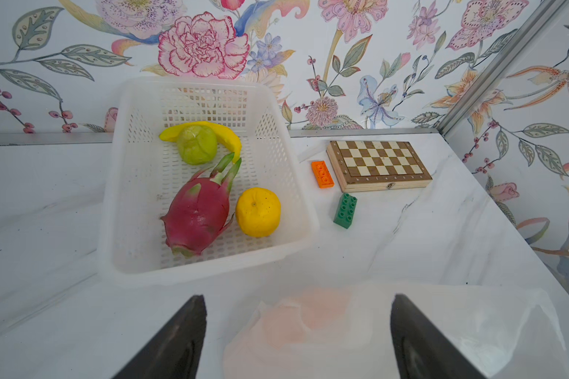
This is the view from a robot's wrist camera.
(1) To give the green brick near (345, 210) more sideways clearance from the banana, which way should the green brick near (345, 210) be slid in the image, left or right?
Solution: right
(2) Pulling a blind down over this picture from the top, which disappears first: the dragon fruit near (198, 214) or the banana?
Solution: the banana
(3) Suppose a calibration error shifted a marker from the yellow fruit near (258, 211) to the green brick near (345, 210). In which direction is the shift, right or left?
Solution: right
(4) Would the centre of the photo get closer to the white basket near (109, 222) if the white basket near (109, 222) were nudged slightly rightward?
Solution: yes
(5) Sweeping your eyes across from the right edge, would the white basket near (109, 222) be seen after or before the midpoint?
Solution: after
